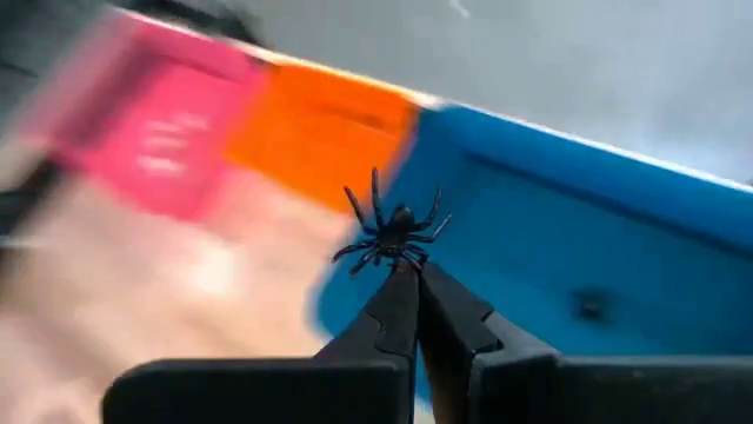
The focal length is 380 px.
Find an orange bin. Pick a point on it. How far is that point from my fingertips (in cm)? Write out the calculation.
Where the fingertips would meet: pixel (420, 276), depth: about 10.9 cm
Orange bin: pixel (325, 127), depth: about 40.1 cm
Ahead = object depth - fingertip depth = 40.1 - 10.9 = 29.2 cm
Right of the fingertips: about -7.2 cm
Down from the fingertips: about -10.6 cm
Distance = sqrt(ahead^2 + right^2 + down^2) = sqrt(29.2^2 + (-7.2)^2 + (-10.6)^2) = 31.9 cm
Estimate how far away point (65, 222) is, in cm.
47.4
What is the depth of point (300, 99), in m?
0.395
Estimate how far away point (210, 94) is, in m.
0.481
